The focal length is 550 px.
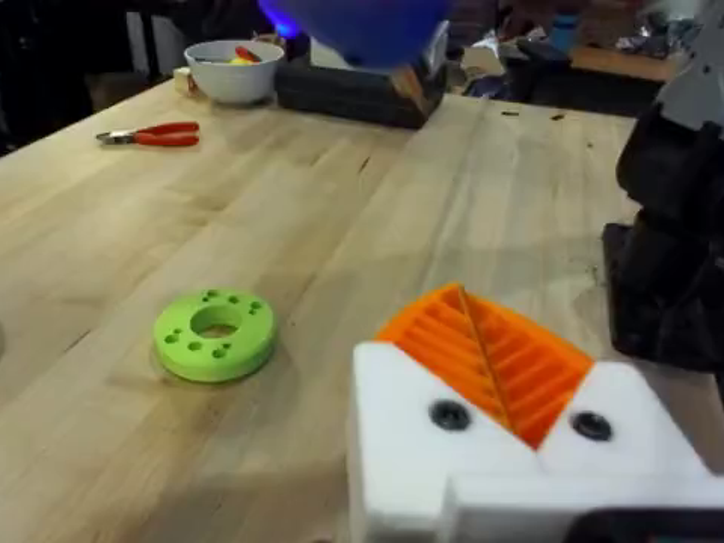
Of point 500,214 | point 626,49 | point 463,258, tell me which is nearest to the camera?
point 463,258

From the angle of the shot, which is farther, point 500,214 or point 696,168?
point 500,214

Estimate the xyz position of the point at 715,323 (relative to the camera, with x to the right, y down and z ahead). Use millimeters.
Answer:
(264, 39, 429)

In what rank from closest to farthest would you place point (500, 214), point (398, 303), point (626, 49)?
point (398, 303), point (500, 214), point (626, 49)

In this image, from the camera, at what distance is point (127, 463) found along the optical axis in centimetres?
31.7

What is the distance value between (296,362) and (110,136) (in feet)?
1.582

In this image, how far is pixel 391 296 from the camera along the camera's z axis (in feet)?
1.538

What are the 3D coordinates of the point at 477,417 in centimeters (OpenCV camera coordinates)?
(2.3, 2.9, 11.1)

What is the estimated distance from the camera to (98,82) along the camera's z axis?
2.262 m

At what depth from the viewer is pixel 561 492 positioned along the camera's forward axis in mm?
83

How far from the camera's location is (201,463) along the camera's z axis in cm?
32.1

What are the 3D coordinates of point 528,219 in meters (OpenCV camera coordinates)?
(0.176, -0.055, 0.598)

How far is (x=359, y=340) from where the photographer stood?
42.0cm

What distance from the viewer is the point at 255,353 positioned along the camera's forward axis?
377mm

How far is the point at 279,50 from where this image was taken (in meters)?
0.863

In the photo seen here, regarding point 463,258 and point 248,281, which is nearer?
point 248,281

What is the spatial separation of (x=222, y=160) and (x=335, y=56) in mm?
260

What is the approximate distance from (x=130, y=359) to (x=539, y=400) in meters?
0.332

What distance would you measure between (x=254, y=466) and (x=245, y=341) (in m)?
0.091

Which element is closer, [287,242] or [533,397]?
[533,397]

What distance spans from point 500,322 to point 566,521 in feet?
0.251

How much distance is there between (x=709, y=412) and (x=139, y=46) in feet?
8.895

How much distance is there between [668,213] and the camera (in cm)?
40.3
